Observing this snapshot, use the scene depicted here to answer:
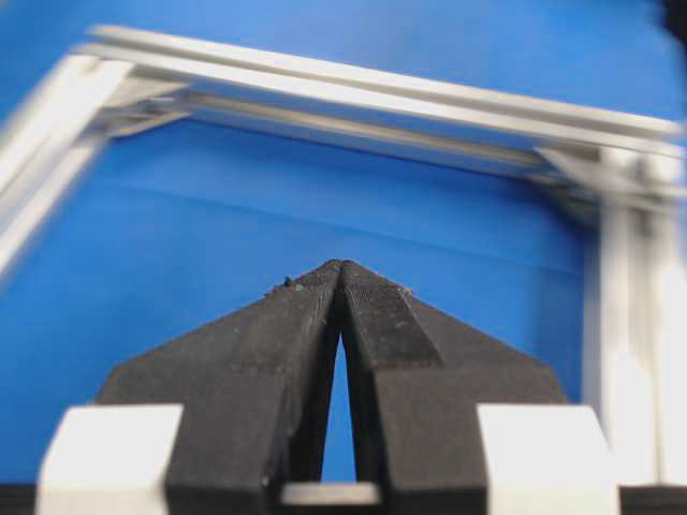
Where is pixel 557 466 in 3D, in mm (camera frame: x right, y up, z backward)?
(21, -19, -62)

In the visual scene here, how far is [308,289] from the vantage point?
4.89 inches

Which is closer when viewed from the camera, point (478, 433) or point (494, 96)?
point (478, 433)

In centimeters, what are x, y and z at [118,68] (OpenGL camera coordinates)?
(-10.7, 9.3, -34.3)

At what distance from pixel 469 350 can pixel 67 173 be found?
0.270 metres

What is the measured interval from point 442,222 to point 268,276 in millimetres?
85

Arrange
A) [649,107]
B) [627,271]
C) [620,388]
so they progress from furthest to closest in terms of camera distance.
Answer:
[649,107] → [627,271] → [620,388]

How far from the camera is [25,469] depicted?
22.8 centimetres

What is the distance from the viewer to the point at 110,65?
345mm

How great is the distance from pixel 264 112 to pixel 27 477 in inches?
7.94

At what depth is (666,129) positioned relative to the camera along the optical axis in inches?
12.70

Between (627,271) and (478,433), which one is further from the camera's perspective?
(627,271)

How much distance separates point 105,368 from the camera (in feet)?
0.837

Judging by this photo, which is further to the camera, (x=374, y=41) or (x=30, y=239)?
(x=374, y=41)

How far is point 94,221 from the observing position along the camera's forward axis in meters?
0.305

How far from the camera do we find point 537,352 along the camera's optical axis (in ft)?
0.883

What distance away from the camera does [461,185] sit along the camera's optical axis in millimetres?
332

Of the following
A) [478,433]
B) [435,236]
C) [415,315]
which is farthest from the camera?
[435,236]

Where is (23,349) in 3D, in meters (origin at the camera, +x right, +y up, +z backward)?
(-0.117, -0.037, -0.259)

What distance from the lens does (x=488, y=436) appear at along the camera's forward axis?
6.6 centimetres

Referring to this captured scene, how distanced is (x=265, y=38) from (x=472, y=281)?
212 millimetres

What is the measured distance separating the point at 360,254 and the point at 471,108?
9.5cm

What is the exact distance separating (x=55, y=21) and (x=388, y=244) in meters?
0.263
